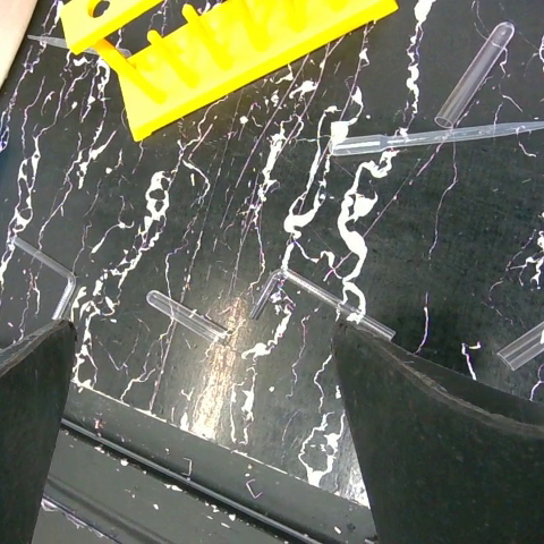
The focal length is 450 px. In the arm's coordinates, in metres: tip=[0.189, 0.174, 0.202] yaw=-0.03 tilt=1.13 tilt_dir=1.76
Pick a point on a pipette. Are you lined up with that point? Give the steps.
Pipette: at (359, 144)
Spot straight below the gripper: (320, 352)
Offset right in the picture ≈ 0.040 m
Offset up in the picture ≈ 0.150 m
Picture right, in the arm's axes = (cos(yaw), sin(yaw)) = (cos(-0.03), sin(-0.03)) = (1.000, -0.030)
Picture up, in the arm's axes = (-sin(yaw), cos(yaw)) = (0.030, 1.000)
Move = offset right × picture right + offset up × picture up = 0.040 × (1.000, -0.030) + 0.150 × (0.030, 1.000) = (0.044, 0.149) m
Goal = tip + move = (0.189, 0.174) + (0.044, 0.149) = (0.233, 0.323) m
Length of the move = √(0.044² + 0.149²) = 0.155 m
Lined up (within 0.02 m)? 0.155 ≥ 0.02, so no
